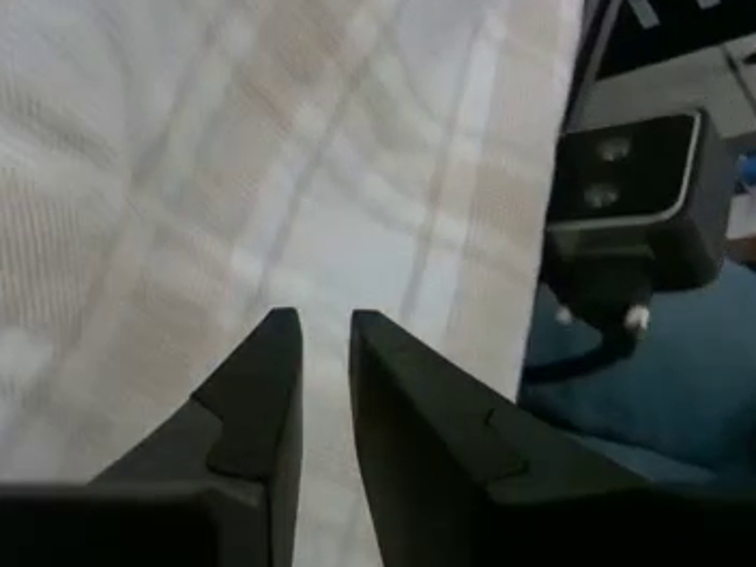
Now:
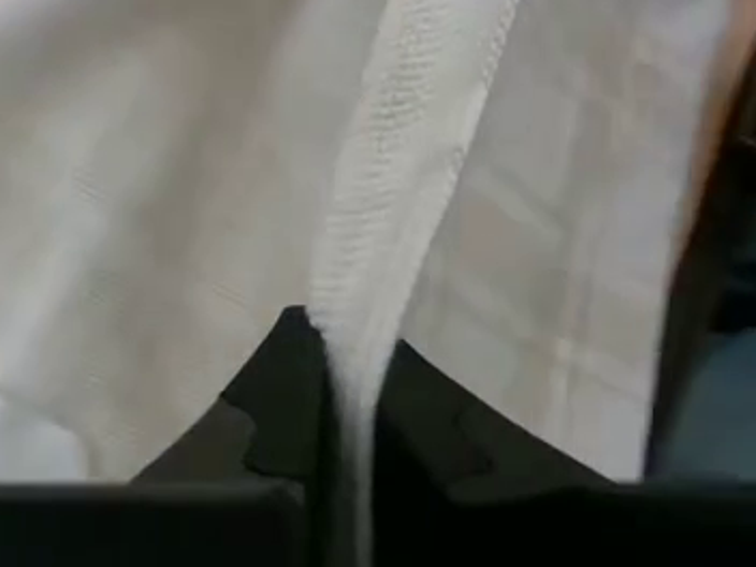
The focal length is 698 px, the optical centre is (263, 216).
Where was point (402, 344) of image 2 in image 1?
on the gripper
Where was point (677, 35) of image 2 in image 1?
[462, 87]
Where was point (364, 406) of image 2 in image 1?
on the gripper
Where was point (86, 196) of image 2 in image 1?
out of view
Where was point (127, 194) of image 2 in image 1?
out of view
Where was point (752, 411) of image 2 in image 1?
hidden
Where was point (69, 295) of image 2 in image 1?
out of view
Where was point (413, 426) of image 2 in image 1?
on the gripper
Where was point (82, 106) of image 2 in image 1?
out of view
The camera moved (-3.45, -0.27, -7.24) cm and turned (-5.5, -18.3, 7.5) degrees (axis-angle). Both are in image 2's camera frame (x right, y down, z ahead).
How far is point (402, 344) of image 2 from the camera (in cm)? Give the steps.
Same point in image 1: it moves with the camera, so can't triangulate
Depth by eye ≈ 9.1 cm
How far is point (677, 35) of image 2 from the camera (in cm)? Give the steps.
Same point in image 1: (462, 87)
Lens distortion: small
Corrected for the turn = (462, 87) rotated by (5.5, 18.3, -7.5) degrees = (718, -57)
Shift in y = -57 - 35 = -92 px
Pixels from centre = -57 - 216 = -273 px
Depth = (focal length * move down - pixels from centre * move ahead) / shift = (698 * (-0.27) - (-273) * (-7.24)) / (-92) = (-188.46 - 1976.52) / (-92) = -2164.98 / (-92) = 23.5 cm
